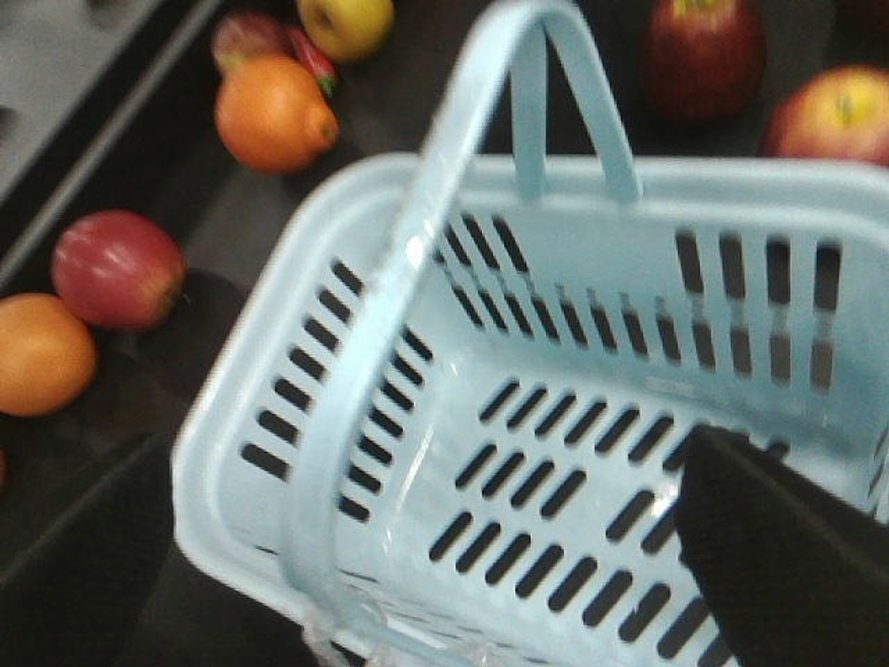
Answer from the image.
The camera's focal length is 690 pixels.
Operator: Which direction, right or left, would a robot push the pinker apple to get it to the pale blue-white slotted plastic basket located at <479, 348>?
Robot: Left
Operator: To get the pinker apple onto the pale blue-white slotted plastic basket located at <479, 348>, is the required image direction down or up?
Robot: Down
Operator: Would advancing the gripper 50 cm along its pointing direction carry the fingertips beyond the point level with the pale blue-white slotted plastic basket located at <479, 348>?
Robot: Yes
